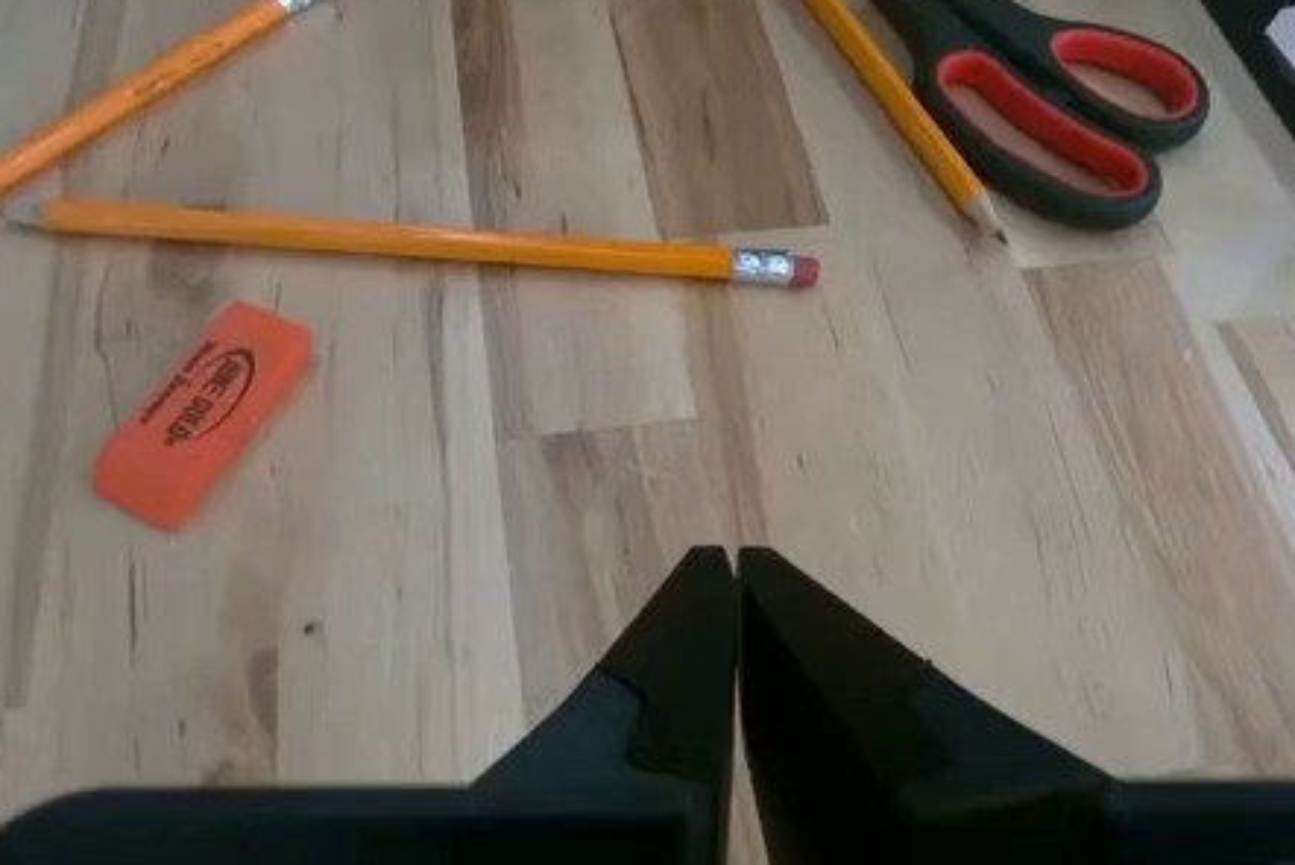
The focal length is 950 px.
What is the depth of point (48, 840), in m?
0.04
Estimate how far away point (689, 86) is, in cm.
25.4
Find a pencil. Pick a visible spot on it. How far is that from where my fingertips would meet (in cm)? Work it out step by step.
Where the fingertips would meet: pixel (746, 581), depth ≈ 10.9 cm
Pencil: pixel (65, 215), depth ≈ 21.4 cm
Forward = object depth − fingertip depth = 21.4 − 10.9 = 10.5 cm
Right of the fingertips ≈ -14.4 cm
Down from the fingertips ≈ -6.5 cm
Straight-line distance = √(forward² + right² + down²) = √(10.5² + (-14.4)² + (-6.5)²) = 19.0 cm
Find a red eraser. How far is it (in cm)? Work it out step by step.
Location: (162, 458)
Edge pixels: (125, 508), (276, 317)
Apparent size = √((276 − 125)² + (508 − 317)²) = 243 px
True size ≈ 4.9 cm
Depth = focal length × true size ÷ apparent size = 950 × 4.9 ÷ 243 = 19.2 cm
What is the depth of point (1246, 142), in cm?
26.0
